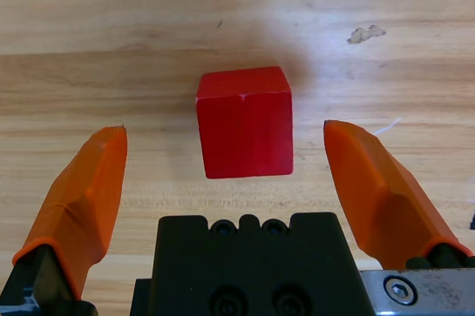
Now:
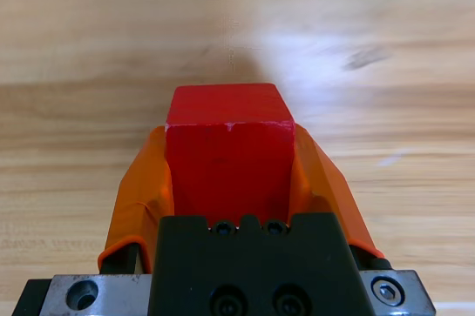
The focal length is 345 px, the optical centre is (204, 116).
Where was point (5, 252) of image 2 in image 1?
[34, 208]
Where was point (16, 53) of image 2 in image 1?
[47, 25]
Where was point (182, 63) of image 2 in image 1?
[197, 36]
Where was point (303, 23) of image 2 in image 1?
[308, 1]
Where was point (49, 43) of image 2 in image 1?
[77, 17]
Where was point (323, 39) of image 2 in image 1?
[326, 15]
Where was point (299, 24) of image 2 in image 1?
[304, 1]
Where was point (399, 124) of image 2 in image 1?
[394, 95]
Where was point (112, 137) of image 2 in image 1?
[133, 104]
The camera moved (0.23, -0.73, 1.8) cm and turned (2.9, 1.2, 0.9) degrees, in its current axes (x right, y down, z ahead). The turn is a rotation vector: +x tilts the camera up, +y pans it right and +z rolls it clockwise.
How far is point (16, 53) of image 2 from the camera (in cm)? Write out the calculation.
Match in image 1: (47, 25)
Lens distortion: small
Corrected for the turn = (47, 25) rotated by (-2.9, -1.2, -0.9) degrees = (39, 45)
Parallax in x = 39 - 16 = 23 px
Pixels from centre = 39 - 204 = -165 px
Depth = (focal length * move right - pixels from centre * move ahead) / parallax = (345 * 0.23 - (-165) * 1.8) / 23 = (79.35 - (-297)) / 23 = 376.35 / 23 = 16.4 cm
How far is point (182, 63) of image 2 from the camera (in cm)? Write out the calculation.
Match in image 1: (197, 36)
Lens distortion: small
Corrected for the turn = (197, 36) rotated by (-2.9, -1.2, -0.9) degrees = (189, 54)
Parallax in y = 54 - 63 = -9 px, too small to triangulate
Estimated depth ~ 15.7 cm
